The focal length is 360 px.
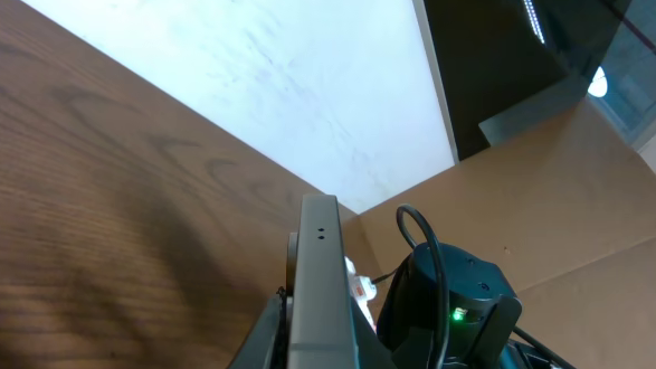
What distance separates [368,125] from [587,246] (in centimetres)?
68.2

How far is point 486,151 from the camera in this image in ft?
3.711

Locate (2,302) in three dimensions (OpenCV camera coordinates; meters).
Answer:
(-0.198, 0.072, 0.216)

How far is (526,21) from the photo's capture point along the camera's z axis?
0.683m

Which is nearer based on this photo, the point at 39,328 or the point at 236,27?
the point at 39,328

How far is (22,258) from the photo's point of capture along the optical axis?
0.238m

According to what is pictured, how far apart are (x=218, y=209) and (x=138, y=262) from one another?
0.549ft

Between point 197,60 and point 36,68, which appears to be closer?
point 36,68

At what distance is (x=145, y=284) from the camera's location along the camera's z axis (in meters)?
0.317

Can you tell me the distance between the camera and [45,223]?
26.2cm

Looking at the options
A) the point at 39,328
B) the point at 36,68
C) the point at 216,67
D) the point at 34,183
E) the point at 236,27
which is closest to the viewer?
the point at 39,328

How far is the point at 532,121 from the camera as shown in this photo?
1.093 metres

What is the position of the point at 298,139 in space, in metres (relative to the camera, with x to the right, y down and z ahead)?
(-0.058, -0.090, 0.728)

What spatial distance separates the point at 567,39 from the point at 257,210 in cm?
75.8

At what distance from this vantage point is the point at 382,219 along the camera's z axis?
1221 millimetres

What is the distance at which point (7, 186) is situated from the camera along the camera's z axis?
25.0cm

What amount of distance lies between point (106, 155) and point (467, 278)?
0.338 metres

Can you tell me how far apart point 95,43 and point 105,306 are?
11.79 inches

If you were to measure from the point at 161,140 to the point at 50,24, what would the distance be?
156 millimetres

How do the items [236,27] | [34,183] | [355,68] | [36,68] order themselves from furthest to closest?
[355,68], [236,27], [36,68], [34,183]

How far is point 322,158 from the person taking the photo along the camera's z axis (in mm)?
828

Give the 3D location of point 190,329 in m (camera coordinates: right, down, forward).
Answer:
(-0.130, 0.137, 0.339)

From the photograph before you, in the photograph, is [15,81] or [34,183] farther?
[15,81]
